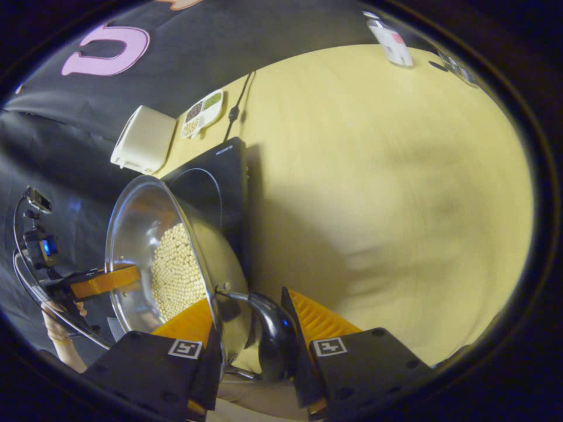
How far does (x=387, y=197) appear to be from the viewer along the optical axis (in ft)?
0.452

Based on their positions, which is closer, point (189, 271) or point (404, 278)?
point (404, 278)

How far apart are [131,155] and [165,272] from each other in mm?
286

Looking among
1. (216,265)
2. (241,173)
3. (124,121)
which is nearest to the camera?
(216,265)

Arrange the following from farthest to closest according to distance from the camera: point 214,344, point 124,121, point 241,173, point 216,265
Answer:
point 124,121
point 241,173
point 216,265
point 214,344

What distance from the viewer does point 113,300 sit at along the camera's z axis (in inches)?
6.88

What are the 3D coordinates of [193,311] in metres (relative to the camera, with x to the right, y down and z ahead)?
(-0.053, 0.072, 0.093)

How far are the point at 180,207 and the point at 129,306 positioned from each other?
262 millimetres

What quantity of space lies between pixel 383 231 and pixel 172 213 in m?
0.232

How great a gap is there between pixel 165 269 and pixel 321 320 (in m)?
0.237

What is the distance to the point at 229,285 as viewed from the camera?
10.7 cm

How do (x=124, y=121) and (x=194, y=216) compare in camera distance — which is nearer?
(x=194, y=216)

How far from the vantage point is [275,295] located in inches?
6.50

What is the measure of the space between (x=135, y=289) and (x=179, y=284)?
10.7 centimetres

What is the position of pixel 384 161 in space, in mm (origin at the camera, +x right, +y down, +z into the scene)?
(92, -49, 143)

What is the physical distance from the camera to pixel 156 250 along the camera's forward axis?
0.771 feet

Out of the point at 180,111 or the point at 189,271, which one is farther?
the point at 180,111

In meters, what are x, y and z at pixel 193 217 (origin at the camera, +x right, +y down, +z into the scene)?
(-0.059, 0.005, 0.116)

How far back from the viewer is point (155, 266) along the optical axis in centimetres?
23.2

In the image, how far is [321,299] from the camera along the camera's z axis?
14.5 centimetres

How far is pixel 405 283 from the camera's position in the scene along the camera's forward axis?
11.3 cm

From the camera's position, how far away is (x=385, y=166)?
0.142 metres

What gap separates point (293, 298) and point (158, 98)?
0.594 meters
